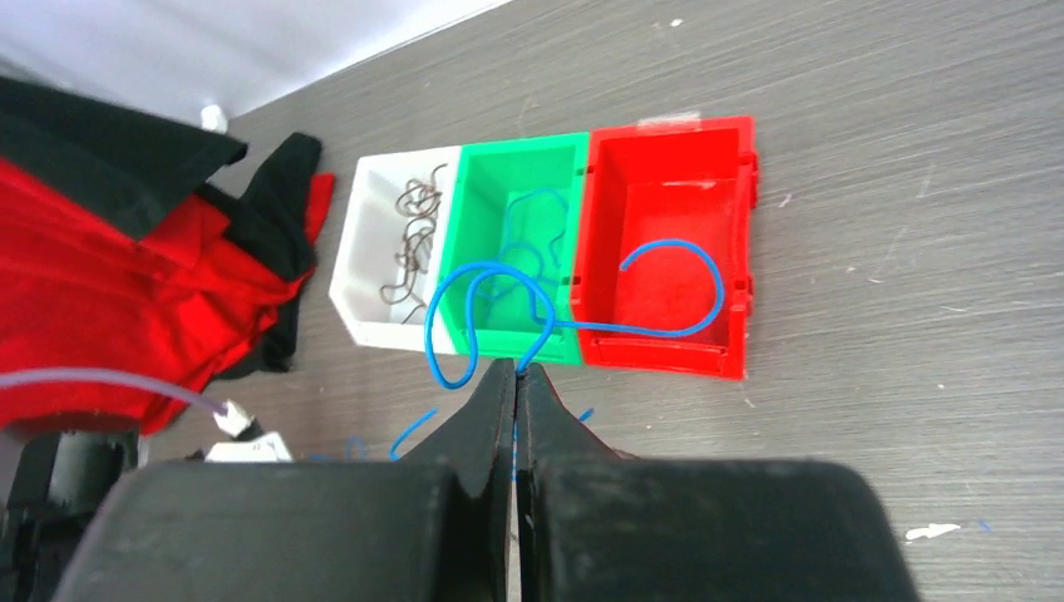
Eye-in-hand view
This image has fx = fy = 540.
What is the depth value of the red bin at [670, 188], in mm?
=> approx. 467 mm
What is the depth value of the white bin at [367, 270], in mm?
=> approx. 538 mm
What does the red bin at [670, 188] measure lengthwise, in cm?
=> approx. 18.1 cm
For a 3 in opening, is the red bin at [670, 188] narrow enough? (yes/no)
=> no
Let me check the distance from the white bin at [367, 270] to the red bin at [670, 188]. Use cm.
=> approx. 29.8 cm
